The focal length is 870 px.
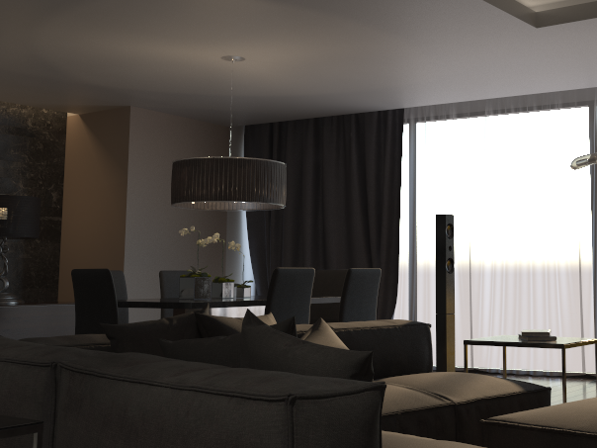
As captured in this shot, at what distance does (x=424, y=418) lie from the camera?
3.49 m

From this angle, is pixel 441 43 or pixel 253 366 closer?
pixel 253 366

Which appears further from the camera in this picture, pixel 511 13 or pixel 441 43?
pixel 441 43

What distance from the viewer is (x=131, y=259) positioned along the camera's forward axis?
27.7 ft

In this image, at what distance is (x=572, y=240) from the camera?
760 centimetres

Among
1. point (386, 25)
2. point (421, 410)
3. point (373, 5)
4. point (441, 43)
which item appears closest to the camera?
point (421, 410)

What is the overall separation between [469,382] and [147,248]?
16.9 ft

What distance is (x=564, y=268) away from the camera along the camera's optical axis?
7640 mm

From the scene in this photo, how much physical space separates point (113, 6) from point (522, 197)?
13.8 feet

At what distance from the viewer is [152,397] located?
2180mm

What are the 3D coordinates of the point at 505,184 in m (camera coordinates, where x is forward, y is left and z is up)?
(8.04, -1.94, 0.36)

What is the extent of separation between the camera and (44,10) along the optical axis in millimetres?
5484

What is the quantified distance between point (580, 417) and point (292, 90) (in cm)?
503

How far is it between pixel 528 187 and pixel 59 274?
15.1ft

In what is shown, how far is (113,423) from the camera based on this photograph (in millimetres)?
2281

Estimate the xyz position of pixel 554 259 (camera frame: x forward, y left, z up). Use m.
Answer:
(7.71, -2.32, -0.34)

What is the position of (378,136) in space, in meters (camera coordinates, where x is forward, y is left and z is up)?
(8.69, -0.79, 0.87)

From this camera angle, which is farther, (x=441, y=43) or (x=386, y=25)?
(x=441, y=43)

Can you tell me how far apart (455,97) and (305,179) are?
2.05m

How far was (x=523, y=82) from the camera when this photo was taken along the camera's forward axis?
274 inches

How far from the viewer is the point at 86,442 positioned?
7.73 feet

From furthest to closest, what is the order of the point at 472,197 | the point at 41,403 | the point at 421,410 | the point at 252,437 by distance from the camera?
1. the point at 472,197
2. the point at 421,410
3. the point at 41,403
4. the point at 252,437

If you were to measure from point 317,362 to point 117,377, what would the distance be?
52 cm
